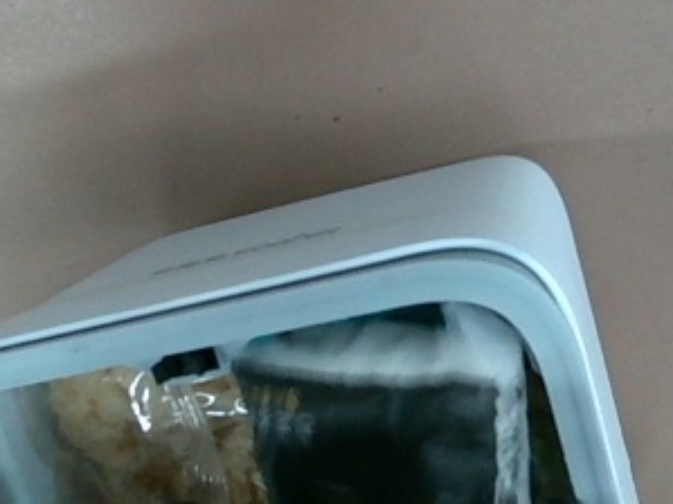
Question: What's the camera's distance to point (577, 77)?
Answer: 24.3 centimeters.

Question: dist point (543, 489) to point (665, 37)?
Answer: 14.4 centimeters.

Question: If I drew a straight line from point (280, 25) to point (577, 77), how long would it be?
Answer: 8.8 centimeters.

